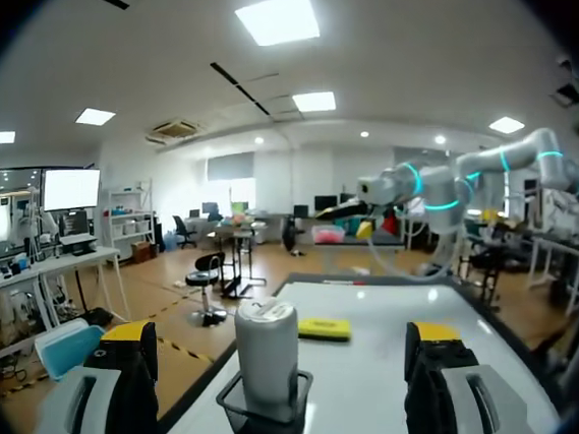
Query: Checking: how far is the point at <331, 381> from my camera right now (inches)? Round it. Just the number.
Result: 10
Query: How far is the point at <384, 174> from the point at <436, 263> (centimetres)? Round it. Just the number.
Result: 205
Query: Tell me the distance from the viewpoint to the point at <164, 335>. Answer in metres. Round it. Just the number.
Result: 1.39
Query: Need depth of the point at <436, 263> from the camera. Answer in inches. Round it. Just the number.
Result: 76
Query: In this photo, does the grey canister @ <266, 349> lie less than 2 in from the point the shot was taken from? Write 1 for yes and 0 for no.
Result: 0
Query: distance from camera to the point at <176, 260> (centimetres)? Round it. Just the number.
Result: 366
